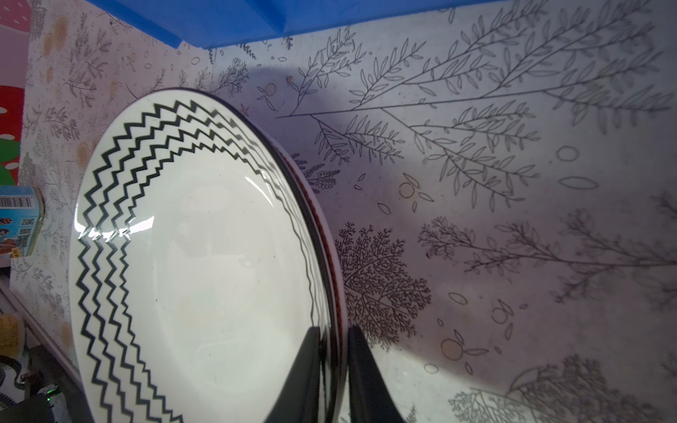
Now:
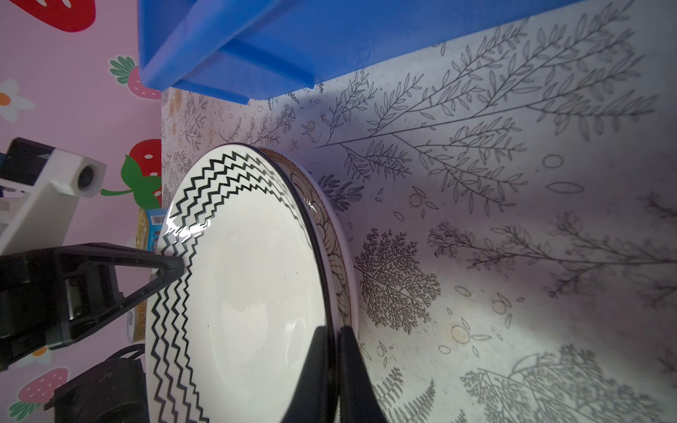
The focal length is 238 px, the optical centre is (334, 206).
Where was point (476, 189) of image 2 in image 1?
[480, 180]
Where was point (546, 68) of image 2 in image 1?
[566, 52]
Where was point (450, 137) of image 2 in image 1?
[453, 118]
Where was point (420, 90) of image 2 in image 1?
[420, 59]
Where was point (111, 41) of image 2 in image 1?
out of view
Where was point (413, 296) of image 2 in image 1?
[396, 306]
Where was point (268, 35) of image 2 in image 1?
out of view
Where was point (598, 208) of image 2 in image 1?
[611, 206]
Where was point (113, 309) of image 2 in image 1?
moved
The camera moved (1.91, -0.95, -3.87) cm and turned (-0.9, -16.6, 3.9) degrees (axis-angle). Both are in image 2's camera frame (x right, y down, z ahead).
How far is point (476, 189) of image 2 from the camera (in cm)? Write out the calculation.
Match in image 1: (480, 180)
Lens distortion: small
With the camera's turn undone = (480, 180) rotated by (0.9, 16.6, -3.9) degrees = (597, 153)
Parallax in x = 597 − 476 = 121 px
Pixels from centre = 597 − 334 = 263 px
Depth = (focal length × move right − pixels from centre × move ahead) / parallax = (238 × 1.91 − 263 × (-3.87)) / 121 = (454.58 − (-1017.81)) / 121 = 1472.39 / 121 = 12.2 cm
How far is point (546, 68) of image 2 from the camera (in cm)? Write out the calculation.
Match in image 1: (566, 52)
Lens distortion: small, but non-square pixels can throw off triangulation
Estimated depth ≈ 10.2 cm
